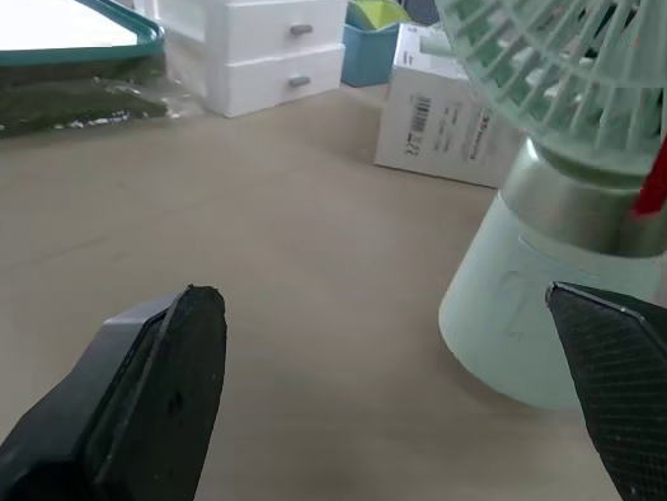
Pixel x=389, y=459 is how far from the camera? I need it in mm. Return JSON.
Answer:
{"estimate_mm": 201}
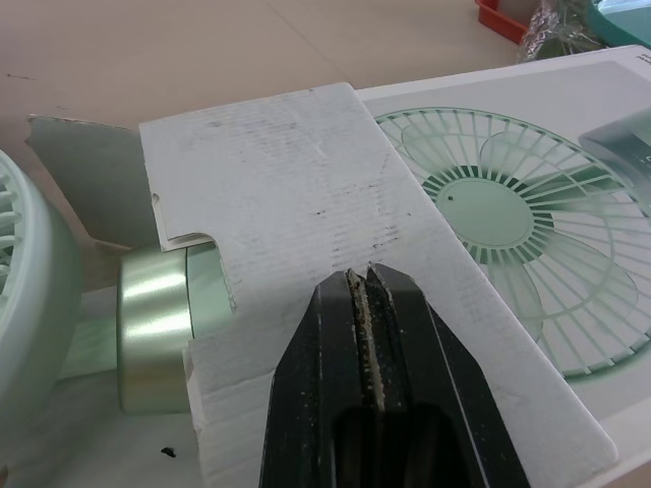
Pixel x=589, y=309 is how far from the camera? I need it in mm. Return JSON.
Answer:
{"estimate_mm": 109}
